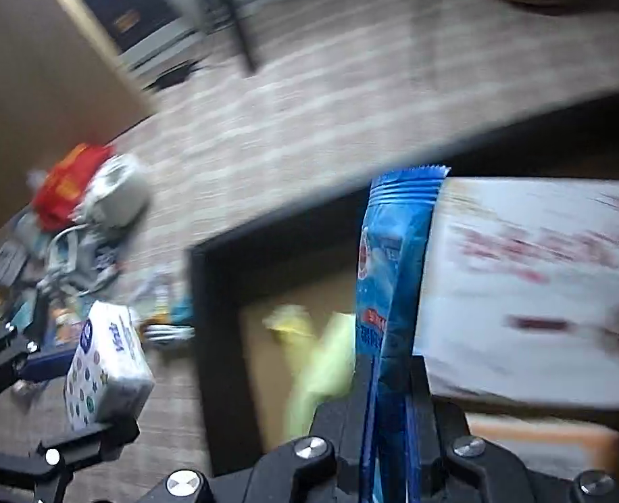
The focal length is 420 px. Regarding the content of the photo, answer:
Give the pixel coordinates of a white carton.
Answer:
(538, 295)

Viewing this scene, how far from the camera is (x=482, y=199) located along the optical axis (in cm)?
21.0

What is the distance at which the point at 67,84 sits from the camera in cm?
40.5

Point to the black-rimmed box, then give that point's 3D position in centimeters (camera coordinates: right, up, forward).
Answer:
[210, 349], at (-6.4, -6.1, 25.4)

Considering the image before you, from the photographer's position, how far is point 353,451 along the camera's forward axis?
7.2 cm

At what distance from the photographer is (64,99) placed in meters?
0.42

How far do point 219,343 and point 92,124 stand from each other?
1.182 ft

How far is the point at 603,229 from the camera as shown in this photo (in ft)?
0.57

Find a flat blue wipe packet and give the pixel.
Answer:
(396, 274)

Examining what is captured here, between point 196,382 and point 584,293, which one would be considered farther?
point 196,382

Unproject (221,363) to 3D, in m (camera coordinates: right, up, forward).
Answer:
(-0.058, -0.071, 0.258)

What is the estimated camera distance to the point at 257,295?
29.8 centimetres

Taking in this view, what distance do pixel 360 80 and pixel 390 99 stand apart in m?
0.04

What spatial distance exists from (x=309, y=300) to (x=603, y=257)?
0.600 ft

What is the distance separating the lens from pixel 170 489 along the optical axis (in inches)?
2.41

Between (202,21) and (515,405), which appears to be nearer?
(515,405)

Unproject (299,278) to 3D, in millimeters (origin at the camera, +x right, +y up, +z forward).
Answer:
(-7, -18, 287)

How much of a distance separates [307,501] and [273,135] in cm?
31.8

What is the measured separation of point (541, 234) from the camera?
188 mm
